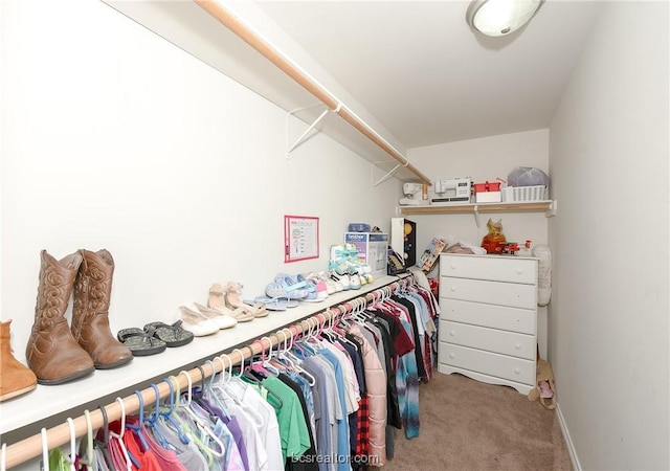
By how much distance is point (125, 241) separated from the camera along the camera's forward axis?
90 cm

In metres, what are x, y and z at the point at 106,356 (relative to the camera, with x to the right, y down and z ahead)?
(-0.58, 0.30, 0.69)

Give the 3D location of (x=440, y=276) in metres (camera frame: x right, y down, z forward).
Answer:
(0.99, 0.39, 2.60)

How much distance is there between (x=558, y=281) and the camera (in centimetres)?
204

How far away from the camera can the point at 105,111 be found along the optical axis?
0.85 metres

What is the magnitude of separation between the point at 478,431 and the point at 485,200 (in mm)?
1874

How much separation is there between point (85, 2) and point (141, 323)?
3.30 ft

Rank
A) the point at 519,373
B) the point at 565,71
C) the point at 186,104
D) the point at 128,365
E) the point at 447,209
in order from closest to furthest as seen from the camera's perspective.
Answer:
the point at 128,365, the point at 186,104, the point at 565,71, the point at 519,373, the point at 447,209

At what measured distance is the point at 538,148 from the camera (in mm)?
2623

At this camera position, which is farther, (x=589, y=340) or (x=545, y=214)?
(x=545, y=214)

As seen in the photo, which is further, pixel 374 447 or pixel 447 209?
pixel 447 209

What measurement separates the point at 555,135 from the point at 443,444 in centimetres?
243

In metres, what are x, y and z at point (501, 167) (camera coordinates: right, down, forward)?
(1.69, -0.68, 2.79)

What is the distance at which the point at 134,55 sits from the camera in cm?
92

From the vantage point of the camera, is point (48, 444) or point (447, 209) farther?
point (447, 209)

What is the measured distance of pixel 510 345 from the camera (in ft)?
7.49

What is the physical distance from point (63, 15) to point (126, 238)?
65 centimetres

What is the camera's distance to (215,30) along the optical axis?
3.26 ft

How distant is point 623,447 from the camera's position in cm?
97

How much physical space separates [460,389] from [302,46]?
270 centimetres

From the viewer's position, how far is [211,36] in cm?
102

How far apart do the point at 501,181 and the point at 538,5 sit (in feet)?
6.10

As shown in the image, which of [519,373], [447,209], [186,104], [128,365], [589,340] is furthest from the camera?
[447,209]
